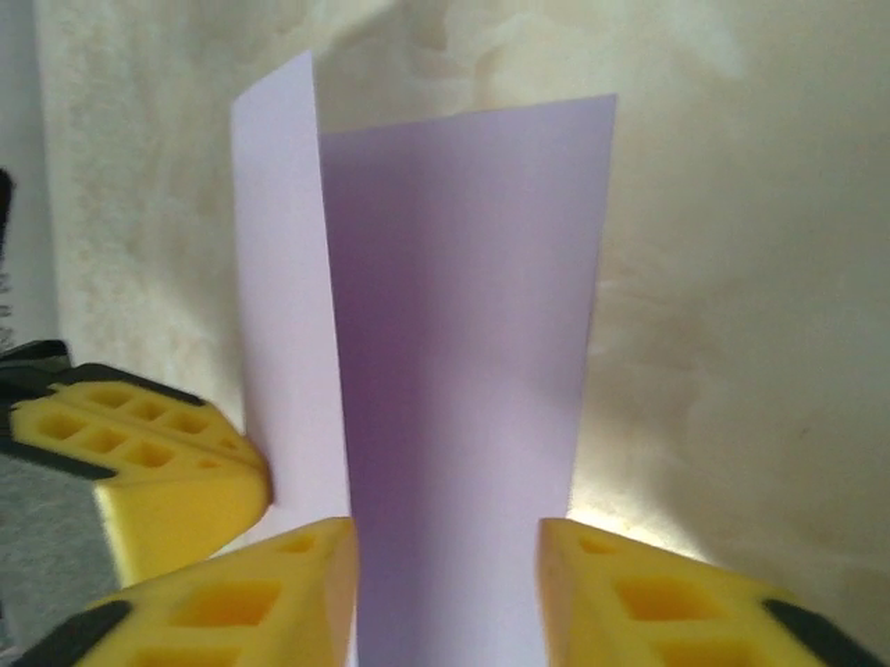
**Question:** In the gripper frame, how far must I translate up or down so I'm aligned with the paper near x=465, y=218? Answer in millimeters.
**Answer:** Up by 42mm

**Question:** Where is the paper near x=465, y=218 left-right relative to the gripper fingers, and how far? Answer in millimeters.
**Answer:** Right by 4mm

